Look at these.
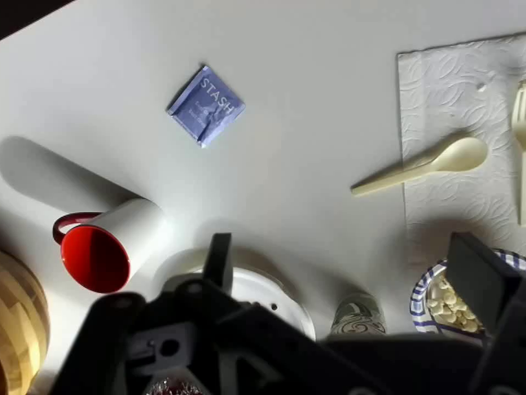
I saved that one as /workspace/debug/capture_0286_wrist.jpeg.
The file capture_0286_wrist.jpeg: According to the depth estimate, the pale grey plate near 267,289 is 0.546 m from the camera.
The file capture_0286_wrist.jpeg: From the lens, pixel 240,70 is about 0.455 m away.
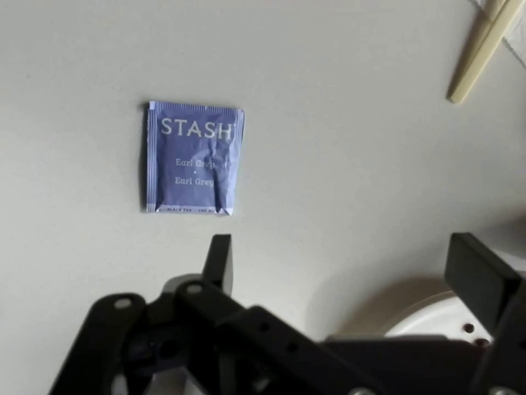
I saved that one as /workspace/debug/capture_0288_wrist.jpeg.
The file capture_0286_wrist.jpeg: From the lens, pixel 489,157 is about 0.424 m away.
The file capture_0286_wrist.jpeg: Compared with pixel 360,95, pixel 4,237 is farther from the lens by 0.204 m.
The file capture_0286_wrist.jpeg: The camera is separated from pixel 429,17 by 0.394 m.
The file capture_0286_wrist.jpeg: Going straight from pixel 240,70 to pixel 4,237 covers 0.472 m.
